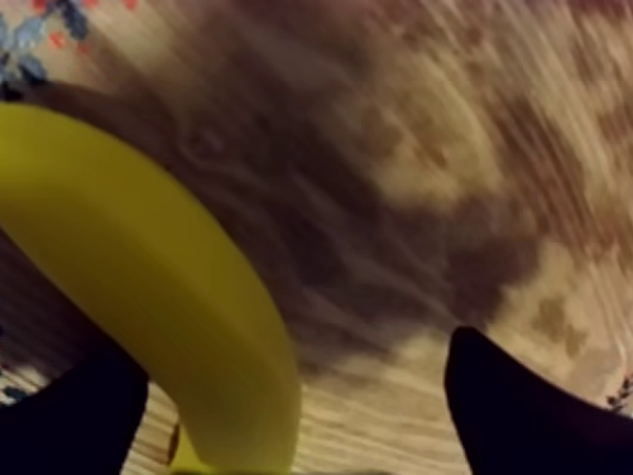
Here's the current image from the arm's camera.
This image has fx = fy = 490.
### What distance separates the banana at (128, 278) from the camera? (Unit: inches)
3 inches

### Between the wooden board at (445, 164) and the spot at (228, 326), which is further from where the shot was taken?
the wooden board at (445, 164)

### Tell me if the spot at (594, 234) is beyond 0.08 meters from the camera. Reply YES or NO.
YES

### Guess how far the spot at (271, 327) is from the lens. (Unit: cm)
10 centimeters

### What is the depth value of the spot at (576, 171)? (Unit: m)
0.13 meters

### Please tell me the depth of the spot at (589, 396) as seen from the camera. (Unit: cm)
19 centimeters

